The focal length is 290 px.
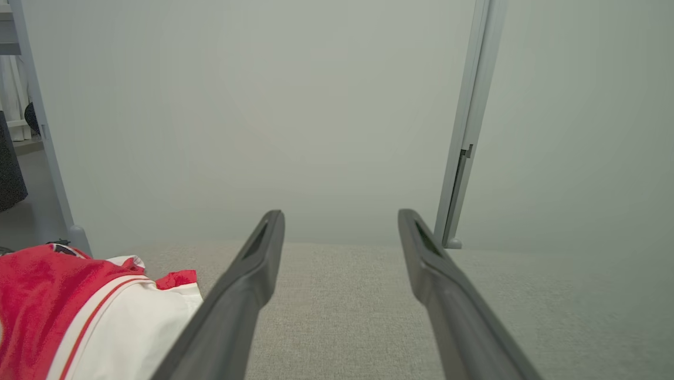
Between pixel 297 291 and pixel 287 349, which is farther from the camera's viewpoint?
pixel 297 291

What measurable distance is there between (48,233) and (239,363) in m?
1.626

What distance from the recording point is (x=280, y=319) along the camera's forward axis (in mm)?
304

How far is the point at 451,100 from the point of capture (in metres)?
0.654

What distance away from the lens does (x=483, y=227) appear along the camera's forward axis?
0.764 metres

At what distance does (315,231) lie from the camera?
0.760 metres

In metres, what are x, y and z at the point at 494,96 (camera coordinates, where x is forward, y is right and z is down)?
(0.657, 0.368, -0.220)

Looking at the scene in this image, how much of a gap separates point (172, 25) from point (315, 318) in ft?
2.124

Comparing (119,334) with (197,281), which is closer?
(119,334)

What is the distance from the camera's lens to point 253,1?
591mm

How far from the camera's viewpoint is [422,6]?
0.596 m

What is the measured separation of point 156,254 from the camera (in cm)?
44.3

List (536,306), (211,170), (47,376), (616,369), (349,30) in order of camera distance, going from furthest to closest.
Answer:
(211,170), (349,30), (536,306), (616,369), (47,376)

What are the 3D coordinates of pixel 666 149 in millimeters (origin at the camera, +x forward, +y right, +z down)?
(663, 843, -105)

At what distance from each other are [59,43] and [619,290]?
1118 mm

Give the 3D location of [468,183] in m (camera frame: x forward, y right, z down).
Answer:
(0.728, 0.339, -0.017)

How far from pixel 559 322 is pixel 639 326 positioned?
10.0cm

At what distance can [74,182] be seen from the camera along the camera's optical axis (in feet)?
2.349

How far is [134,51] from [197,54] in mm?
134

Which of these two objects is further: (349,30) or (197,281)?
(349,30)

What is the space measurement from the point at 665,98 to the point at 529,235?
0.457 m

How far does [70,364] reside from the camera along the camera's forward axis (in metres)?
0.211

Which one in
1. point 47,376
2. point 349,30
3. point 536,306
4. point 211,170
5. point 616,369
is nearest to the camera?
point 47,376
